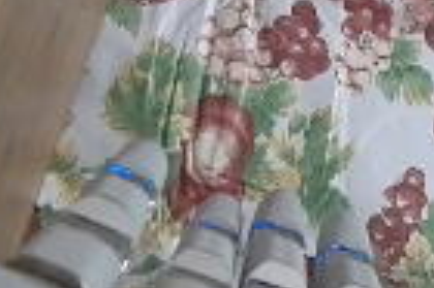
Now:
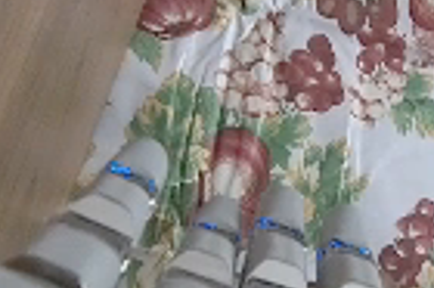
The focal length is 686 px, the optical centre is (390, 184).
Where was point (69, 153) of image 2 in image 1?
[46, 121]
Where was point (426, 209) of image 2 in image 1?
[413, 178]
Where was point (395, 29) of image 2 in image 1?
out of view
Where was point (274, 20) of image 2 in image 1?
out of view
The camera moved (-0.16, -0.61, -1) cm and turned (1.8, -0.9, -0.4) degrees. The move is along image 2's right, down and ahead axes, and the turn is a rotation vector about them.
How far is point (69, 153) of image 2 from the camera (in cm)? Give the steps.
Same point in image 1: (46, 121)
Lens distortion: small, but non-square pixels can throw off triangulation
Depth by eye ≈ 47.7 cm
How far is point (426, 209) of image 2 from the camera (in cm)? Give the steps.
Same point in image 1: (413, 178)
Lens distortion: small
Corrected for the turn = (413, 178) rotated by (-1.8, 0.9, 0.4) degrees = (424, 200)
Shift in y = 200 - 209 = -9 px, too small to triangulate
Depth by eye ≈ 55.0 cm
